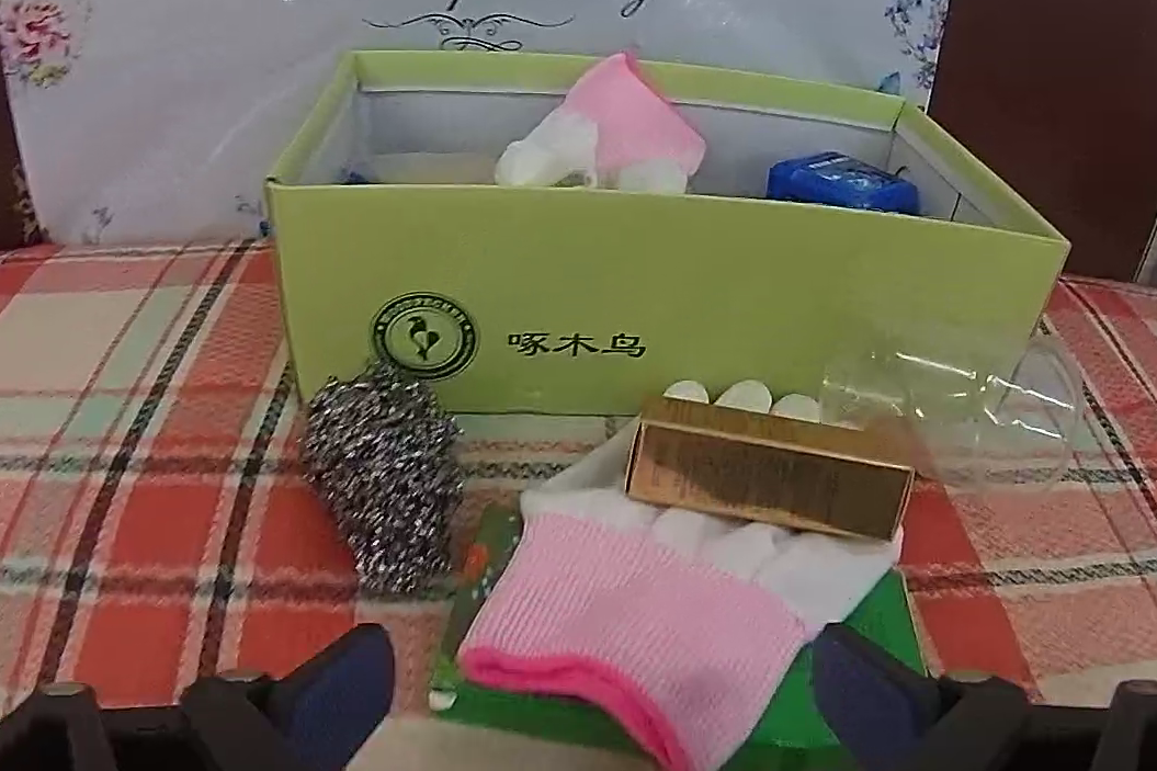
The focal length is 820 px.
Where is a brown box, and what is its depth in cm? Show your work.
Pixel: (791, 473)
Opposite edges: (632, 446), (909, 492)
Span in pixels = √((909 - 632)² + (492 - 446)²) = 281 px
Actual span ≈ 8.2 cm
Depth = focal length · actual span / span in pixels = 820 · 8.2 / 281 = 23.9 cm
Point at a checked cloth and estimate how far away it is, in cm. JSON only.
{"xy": [36, 468], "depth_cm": 23.9}
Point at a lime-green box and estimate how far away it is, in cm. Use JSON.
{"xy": [530, 299], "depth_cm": 25.7}
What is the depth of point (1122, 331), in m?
0.394
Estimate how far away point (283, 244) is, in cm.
23.2
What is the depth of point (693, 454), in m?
0.229
